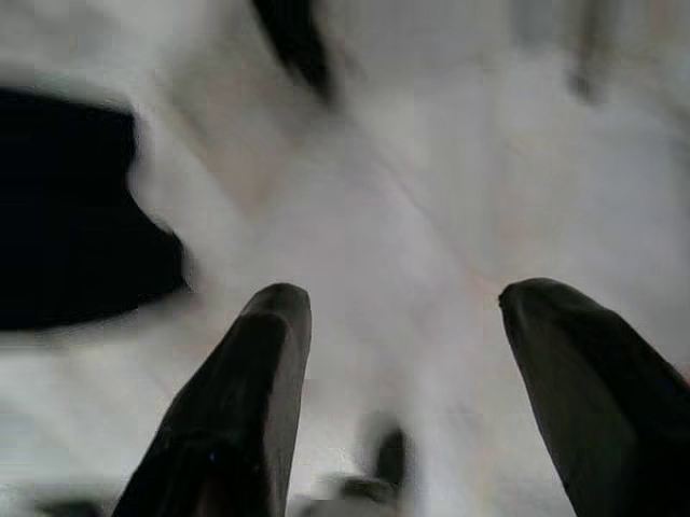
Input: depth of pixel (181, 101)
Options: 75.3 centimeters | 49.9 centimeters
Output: 75.3 centimeters
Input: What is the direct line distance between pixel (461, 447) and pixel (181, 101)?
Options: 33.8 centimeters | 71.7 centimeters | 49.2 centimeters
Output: 71.7 centimeters
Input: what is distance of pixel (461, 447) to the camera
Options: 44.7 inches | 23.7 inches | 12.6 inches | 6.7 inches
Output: 23.7 inches
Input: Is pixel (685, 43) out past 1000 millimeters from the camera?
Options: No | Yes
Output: No
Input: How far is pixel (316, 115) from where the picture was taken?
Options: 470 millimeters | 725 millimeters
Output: 725 millimeters
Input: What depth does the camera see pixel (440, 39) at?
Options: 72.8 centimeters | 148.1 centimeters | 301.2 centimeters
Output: 72.8 centimeters
